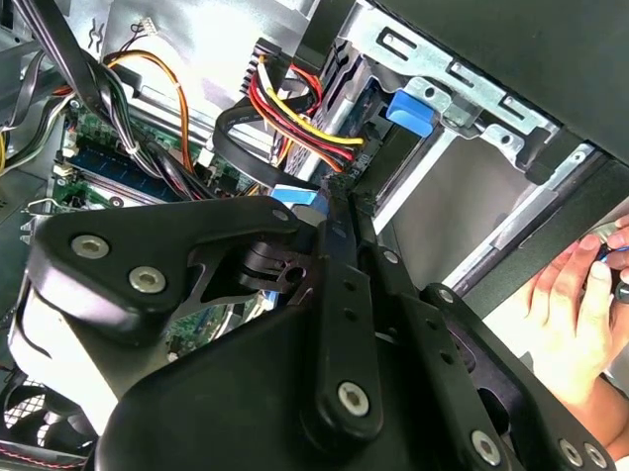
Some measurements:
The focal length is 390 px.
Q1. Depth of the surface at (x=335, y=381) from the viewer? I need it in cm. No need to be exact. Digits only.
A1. 7

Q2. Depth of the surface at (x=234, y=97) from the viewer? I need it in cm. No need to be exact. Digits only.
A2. 29

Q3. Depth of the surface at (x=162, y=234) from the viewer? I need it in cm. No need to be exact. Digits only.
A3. 8

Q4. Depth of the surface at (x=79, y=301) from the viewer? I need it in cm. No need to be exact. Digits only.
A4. 7

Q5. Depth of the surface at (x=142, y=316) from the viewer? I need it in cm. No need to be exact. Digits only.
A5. 7

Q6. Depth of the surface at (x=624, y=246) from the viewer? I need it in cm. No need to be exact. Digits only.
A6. 33

